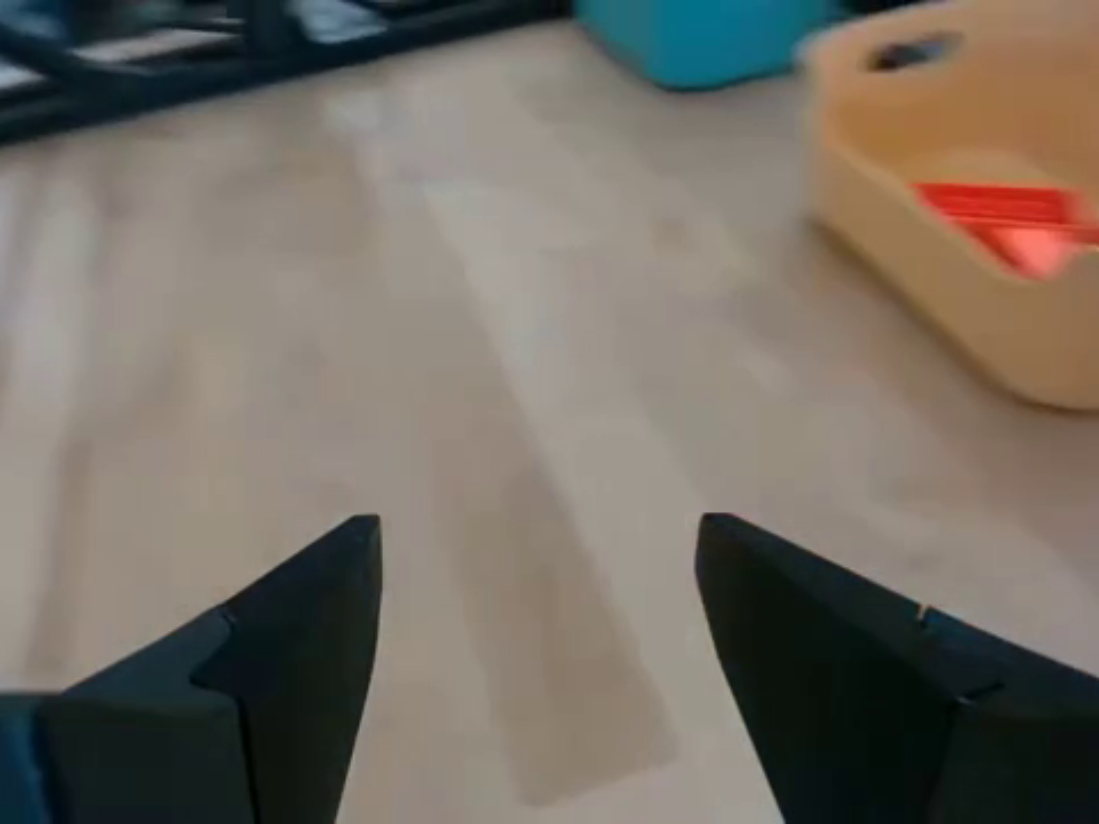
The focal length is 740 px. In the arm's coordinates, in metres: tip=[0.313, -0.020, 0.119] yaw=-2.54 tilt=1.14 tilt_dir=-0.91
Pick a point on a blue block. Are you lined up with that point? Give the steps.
Blue block: pixel (701, 44)
Going straight down, the gripper lands at: (572, 813)
Offset right in the picture ≈ 0.120 m
Offset up in the picture ≈ 0.414 m
Picture right, in the arm's axes = (cos(yaw), sin(yaw)) = (cos(-2.54), sin(-2.54)) = (-0.824, -0.566)
Picture up, in the arm's axes = (-sin(yaw), cos(yaw)) = (0.566, -0.824)
Move = offset right × picture right + offset up × picture up = 0.120 × (-0.824, -0.566) + 0.414 × (0.566, -0.824) = (0.135, -0.409) m
New position = tip + move = (0.313, -0.020) + (0.135, -0.409) = (0.448, -0.429) m
Length of the move = √(0.135² + (-0.409)²) = 0.431 m
Lined up (within 0.02 m)? 0.431 ≥ 0.02, so no
